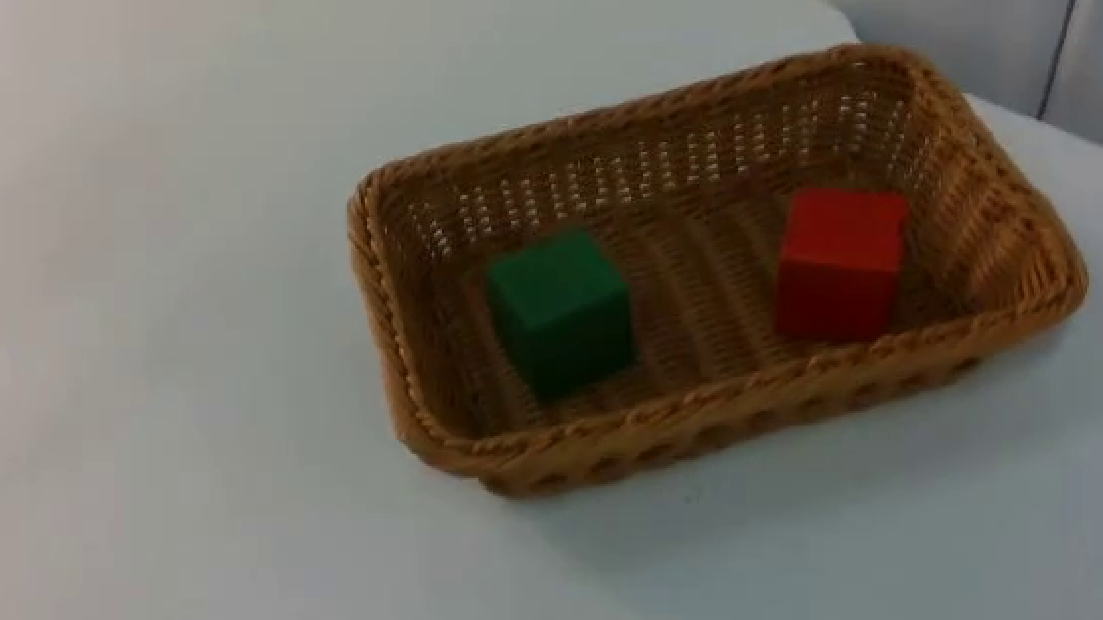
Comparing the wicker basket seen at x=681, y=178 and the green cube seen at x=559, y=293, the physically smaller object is the green cube.
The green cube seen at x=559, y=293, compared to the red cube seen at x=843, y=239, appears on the left side in the image.
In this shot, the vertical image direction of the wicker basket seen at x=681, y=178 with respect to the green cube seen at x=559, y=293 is up.
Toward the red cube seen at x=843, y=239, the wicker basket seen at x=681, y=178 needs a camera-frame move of 6cm right, 4cm down and 8cm back.
